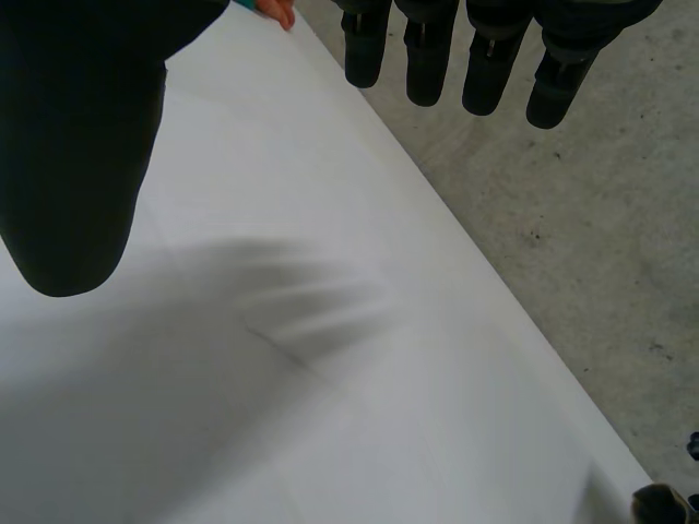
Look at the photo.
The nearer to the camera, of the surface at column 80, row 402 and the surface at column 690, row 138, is the surface at column 80, row 402.
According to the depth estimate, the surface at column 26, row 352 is 136 millimeters from the camera.
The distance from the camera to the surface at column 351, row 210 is 385 millimeters.
